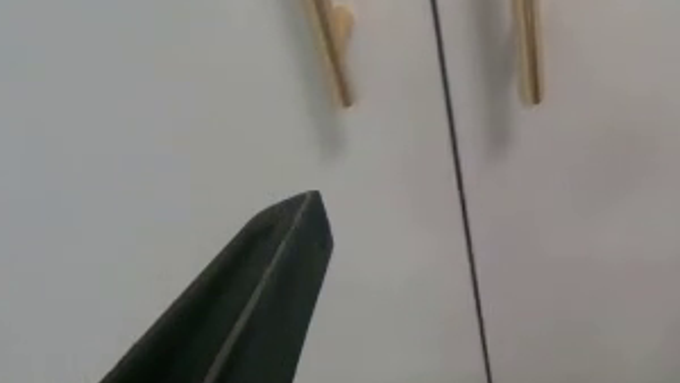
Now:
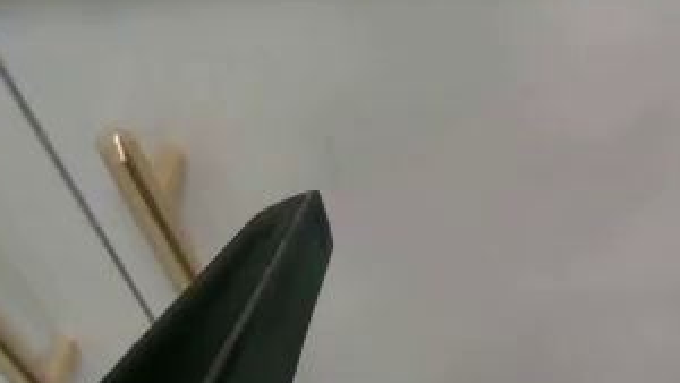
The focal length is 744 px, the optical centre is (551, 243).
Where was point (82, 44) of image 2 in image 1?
out of view
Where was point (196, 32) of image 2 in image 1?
out of view
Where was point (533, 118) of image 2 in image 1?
out of view
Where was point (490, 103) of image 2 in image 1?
out of view
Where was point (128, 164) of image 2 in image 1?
out of view
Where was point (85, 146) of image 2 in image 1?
out of view
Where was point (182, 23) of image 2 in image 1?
out of view
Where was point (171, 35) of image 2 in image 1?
out of view
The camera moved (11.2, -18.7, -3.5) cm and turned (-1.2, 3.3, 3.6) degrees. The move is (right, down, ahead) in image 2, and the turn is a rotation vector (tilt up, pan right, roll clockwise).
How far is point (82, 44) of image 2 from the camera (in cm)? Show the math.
Same point in image 1: out of view, so can't triangulate
Depth ≈ 22.5 cm
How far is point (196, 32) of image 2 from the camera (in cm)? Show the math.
Same point in image 1: out of view, so can't triangulate
Depth ≈ 22.5 cm
